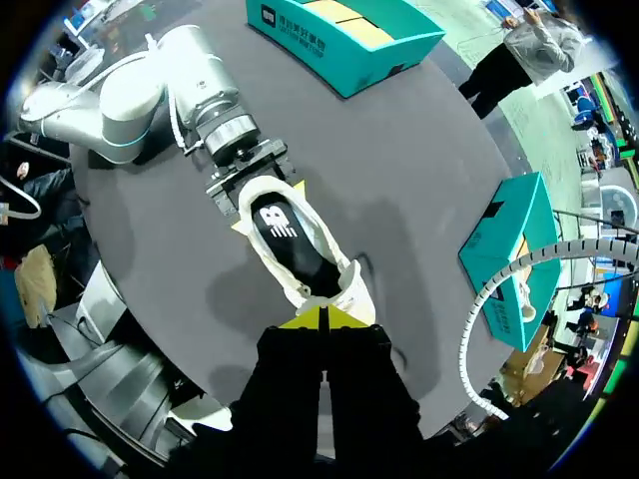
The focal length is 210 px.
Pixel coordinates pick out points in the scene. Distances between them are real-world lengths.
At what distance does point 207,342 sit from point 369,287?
0.32m

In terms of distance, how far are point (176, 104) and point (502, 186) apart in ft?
2.40

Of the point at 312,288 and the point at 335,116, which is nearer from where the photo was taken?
the point at 312,288

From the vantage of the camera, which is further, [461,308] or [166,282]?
[461,308]

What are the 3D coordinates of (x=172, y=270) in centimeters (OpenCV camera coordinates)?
(-26.8, 7.3, 29.9)

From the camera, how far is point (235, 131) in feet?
0.64

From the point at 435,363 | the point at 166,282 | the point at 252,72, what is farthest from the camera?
the point at 435,363

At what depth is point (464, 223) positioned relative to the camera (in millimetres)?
401

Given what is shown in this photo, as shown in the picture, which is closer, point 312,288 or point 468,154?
point 312,288

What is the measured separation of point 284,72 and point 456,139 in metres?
0.42

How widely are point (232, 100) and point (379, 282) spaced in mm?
386

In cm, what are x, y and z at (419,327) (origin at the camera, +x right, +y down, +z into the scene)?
(20.3, 20.8, 38.0)

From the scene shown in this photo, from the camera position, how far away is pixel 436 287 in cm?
38.7

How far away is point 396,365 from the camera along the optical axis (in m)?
0.37

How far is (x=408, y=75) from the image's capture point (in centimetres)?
38.6

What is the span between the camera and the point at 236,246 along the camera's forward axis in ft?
1.06

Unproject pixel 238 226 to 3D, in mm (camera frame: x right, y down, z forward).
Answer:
(-123, -5, 288)

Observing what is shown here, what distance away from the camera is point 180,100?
0.653 feet

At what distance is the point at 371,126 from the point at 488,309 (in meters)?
0.52

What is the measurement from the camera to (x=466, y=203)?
40.2 cm

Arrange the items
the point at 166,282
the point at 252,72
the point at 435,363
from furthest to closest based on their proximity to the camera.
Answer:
the point at 435,363
the point at 252,72
the point at 166,282

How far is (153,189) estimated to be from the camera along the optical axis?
294 mm

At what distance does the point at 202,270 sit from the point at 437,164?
19.72 inches
